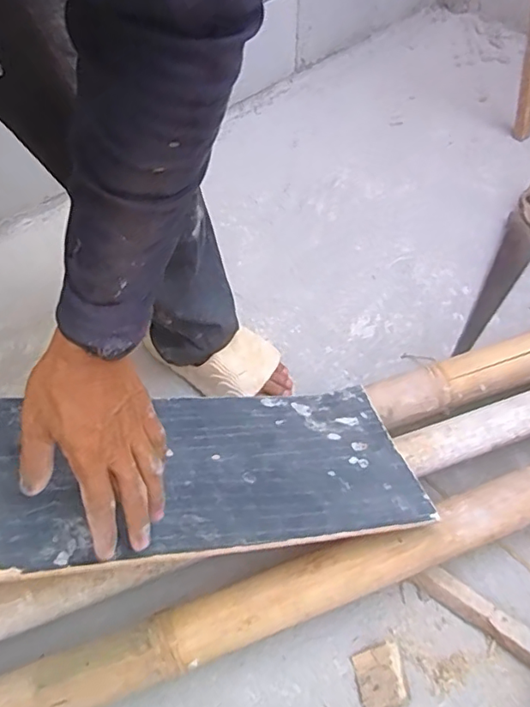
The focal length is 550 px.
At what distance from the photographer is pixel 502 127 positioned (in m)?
1.288

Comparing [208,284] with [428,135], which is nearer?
[208,284]

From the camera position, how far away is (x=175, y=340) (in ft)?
2.617

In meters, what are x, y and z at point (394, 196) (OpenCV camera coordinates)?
(0.275, -0.335, 1.170)

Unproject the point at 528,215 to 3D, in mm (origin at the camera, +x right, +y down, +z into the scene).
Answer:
(508, -267, 1068)

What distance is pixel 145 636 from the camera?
574 millimetres

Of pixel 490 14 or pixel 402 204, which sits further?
pixel 490 14

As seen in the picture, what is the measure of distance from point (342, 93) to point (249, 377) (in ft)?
3.123

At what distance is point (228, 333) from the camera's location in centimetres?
79.2

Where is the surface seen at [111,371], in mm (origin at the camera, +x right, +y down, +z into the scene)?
(-120, 14, 423)

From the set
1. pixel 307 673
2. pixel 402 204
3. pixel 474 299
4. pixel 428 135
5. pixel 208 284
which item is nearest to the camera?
pixel 307 673

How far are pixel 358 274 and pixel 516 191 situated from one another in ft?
1.347

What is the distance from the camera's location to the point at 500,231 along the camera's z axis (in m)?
1.069

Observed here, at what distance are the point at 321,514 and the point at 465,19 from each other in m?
1.628

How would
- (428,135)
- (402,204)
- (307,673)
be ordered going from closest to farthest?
(307,673) → (402,204) → (428,135)

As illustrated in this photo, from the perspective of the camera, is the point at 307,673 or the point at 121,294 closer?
the point at 121,294

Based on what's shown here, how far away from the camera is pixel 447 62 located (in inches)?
57.07

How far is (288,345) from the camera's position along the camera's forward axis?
0.935m

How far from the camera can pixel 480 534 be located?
25.34 inches

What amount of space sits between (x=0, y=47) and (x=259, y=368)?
0.530 metres

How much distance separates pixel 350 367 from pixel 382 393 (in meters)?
0.159

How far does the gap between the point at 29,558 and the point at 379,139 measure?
1180 millimetres

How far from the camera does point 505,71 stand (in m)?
1.418
